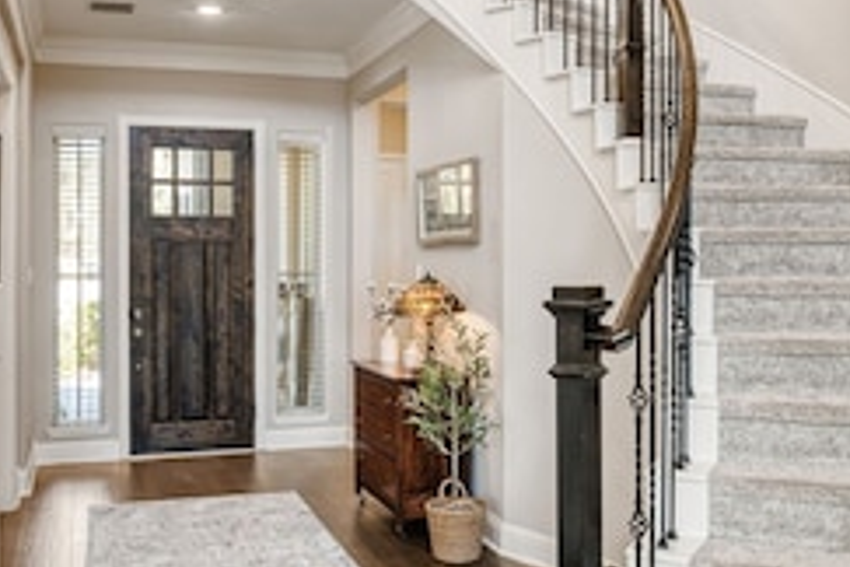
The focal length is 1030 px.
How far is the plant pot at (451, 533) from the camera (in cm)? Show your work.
Edges: (455, 494), (455, 566)
True size ≈ 32.7 cm
Apparent size = 566 − 494 = 72 px
Distance = focal length × true size ÷ apparent size = 1030 × 32.7 ÷ 72 = 467.8 cm
